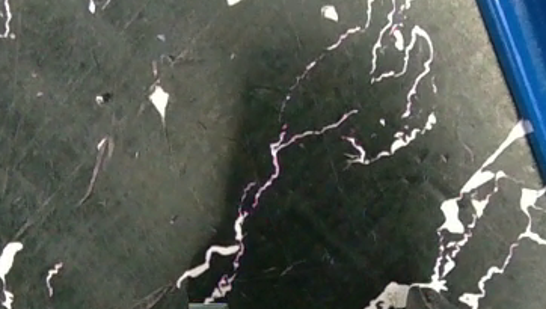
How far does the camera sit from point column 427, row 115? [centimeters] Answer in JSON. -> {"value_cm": 14.0}
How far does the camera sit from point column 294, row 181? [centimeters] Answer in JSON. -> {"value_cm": 14.9}
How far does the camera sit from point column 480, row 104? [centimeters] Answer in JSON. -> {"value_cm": 13.8}
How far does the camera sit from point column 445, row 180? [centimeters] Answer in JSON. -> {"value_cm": 14.2}
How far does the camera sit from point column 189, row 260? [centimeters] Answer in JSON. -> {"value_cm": 15.7}
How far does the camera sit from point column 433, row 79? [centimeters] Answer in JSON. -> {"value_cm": 13.9}
